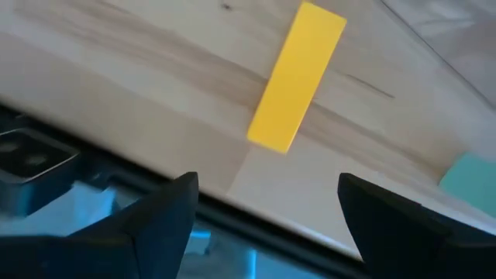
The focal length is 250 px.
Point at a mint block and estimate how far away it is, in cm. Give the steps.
Position in the image: (472, 180)
Edge pixels: (466, 201), (487, 161)
Apparent size = √((487 - 466)² + (201 - 161)²) = 45 px
Real size ≈ 3.2 cm
Distance = focal length · real size / apparent size = 250 · 3.2 / 45 = 17.8 cm
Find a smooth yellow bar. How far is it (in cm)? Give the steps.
Position in the image: (298, 74)
Edge pixels: (273, 69), (317, 87)
Apparent size = √((317 - 273)² + (87 - 69)²) = 48 px
Real size ≈ 3.0 cm
Distance = focal length · real size / apparent size = 250 · 3.0 / 48 = 15.6 cm
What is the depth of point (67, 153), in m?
0.171
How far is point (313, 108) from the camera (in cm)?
17.6
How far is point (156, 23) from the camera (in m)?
0.164
